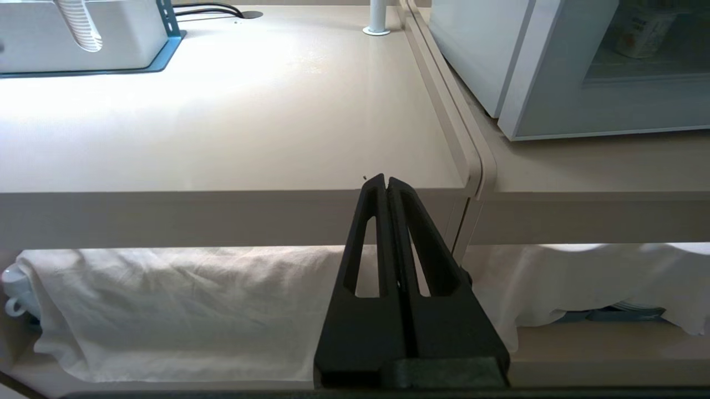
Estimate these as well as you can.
What's the depth to the point at <648, 242>, in millimetres? Answer in JSON.
=> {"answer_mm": 456}
Not the pixel distance, the real one: how far is the point at <117, 336> from the point at <595, 121>, in millimetres? Answer in JSON.
=> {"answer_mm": 915}
The point at <196, 271> is how far from the camera, in millimetres? Answer in JSON.
=> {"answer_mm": 686}
Q: distance between the point at <648, 242> and the point at <261, 20>, in millimetres? Answer in JSON.
=> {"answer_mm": 797}
What's farther from the viewpoint: the point at <82, 47> or the point at <595, 121>? Answer in JSON.
=> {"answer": "point at <82, 47>"}
camera to the point at <628, 160> distance pls
Measure in millimetres. Answer in JSON.
=> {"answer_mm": 427}
